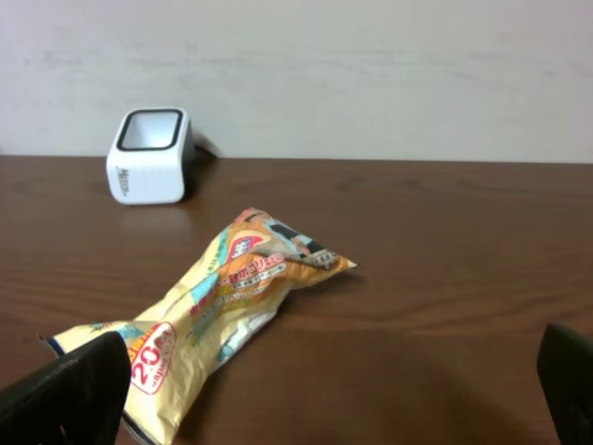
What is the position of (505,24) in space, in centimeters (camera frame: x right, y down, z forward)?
(25.3, -24.0, 46.2)

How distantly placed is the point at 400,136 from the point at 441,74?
3.79 inches

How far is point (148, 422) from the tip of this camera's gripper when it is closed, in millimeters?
171

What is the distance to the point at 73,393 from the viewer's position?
0.253 feet

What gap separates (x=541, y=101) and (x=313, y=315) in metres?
0.430

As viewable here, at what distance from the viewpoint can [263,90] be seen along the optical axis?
0.545m

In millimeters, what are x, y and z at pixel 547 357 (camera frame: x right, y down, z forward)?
(56, 30, 85)

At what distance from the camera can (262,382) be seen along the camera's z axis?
0.281m

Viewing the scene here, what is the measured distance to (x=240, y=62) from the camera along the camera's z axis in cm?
52.9

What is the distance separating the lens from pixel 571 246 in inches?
15.31

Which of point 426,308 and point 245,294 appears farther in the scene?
point 426,308

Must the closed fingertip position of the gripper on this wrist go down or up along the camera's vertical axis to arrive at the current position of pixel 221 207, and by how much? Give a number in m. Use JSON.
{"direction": "up", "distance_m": 0.053}

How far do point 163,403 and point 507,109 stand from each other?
52.4 cm

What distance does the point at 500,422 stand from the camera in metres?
0.243

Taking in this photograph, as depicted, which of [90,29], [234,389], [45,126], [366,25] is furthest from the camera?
[45,126]

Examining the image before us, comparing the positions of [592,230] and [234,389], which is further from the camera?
[592,230]

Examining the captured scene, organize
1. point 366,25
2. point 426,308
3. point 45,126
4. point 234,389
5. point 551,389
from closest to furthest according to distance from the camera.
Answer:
point 551,389, point 234,389, point 426,308, point 366,25, point 45,126

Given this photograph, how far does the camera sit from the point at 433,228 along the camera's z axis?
430 mm

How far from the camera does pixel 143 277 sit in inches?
15.22

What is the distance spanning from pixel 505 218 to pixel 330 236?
20.4 centimetres

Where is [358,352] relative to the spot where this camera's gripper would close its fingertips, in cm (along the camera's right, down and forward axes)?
(4.0, 6.3, 20.2)

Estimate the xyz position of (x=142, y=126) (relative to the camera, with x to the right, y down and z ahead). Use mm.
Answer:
(-189, -119, 510)

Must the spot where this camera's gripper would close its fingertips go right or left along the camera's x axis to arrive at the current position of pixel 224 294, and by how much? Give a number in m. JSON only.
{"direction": "left", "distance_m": 0.057}

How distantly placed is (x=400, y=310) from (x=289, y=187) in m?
0.249

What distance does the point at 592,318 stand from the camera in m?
0.309

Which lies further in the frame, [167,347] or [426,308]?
[426,308]

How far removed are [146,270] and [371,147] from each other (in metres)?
0.343
